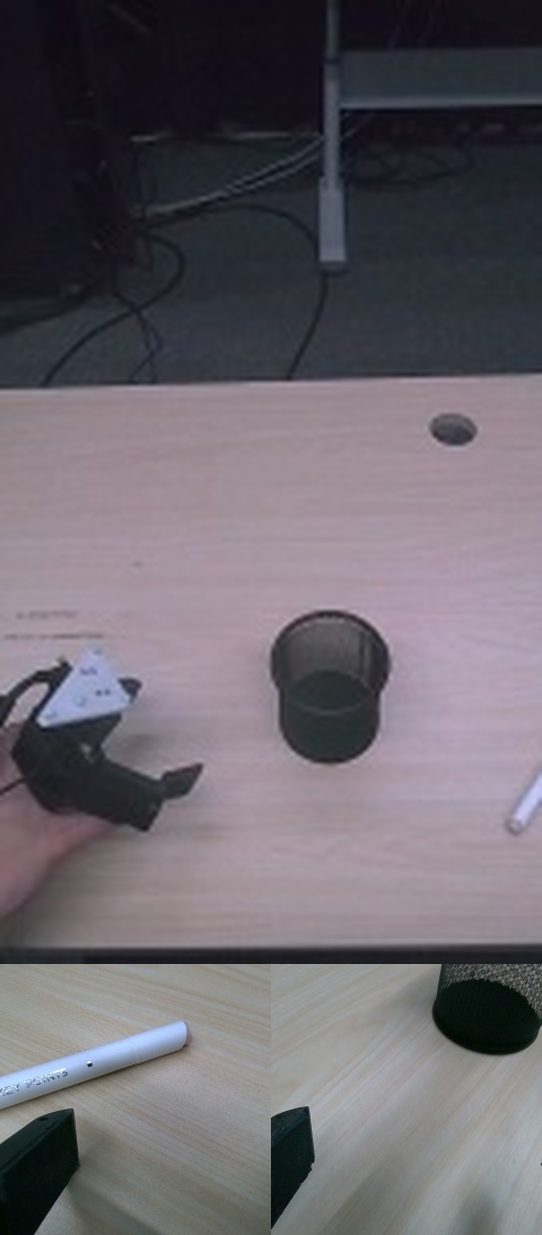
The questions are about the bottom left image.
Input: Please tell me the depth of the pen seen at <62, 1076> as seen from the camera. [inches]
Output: 4.3 inches.
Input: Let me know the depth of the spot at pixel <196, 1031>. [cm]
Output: 12.5 centimeters.
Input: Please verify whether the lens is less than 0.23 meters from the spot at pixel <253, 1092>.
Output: Yes.
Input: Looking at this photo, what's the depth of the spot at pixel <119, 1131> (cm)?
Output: 10.4 centimeters.
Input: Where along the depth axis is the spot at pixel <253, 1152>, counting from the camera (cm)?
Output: 9.2 centimeters.
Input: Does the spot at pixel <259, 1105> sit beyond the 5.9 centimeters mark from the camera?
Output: Yes.
